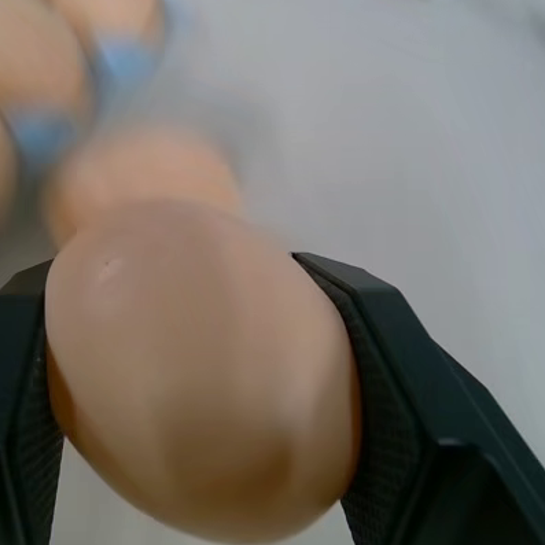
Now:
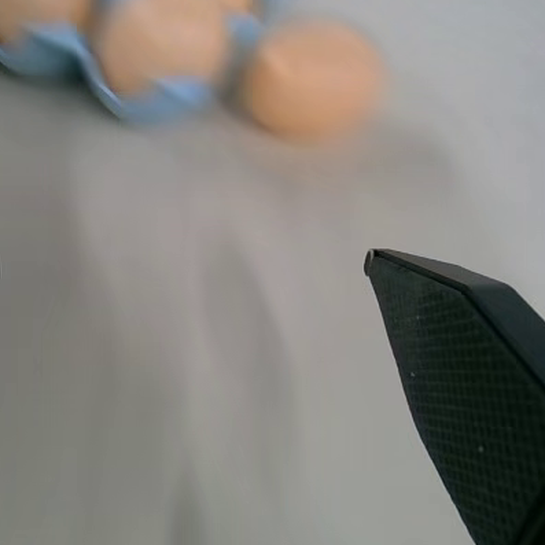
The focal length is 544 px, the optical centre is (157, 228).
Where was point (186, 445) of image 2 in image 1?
out of view
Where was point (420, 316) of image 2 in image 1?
on the gripper
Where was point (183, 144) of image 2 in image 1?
hidden
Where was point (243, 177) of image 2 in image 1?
hidden
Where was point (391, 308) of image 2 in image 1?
on the gripper
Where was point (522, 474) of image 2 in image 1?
on the gripper
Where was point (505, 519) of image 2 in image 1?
on the gripper
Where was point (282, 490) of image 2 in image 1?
out of view
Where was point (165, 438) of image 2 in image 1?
out of view
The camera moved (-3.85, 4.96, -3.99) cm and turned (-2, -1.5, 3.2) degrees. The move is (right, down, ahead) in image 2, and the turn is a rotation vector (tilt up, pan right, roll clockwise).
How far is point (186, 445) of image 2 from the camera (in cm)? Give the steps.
Match in image 1: out of view, so can't triangulate
Depth ≈ 12.8 cm
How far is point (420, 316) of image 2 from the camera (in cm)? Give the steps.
Match in image 1: it moves with the camera, so can't triangulate
Depth ≈ 8.5 cm
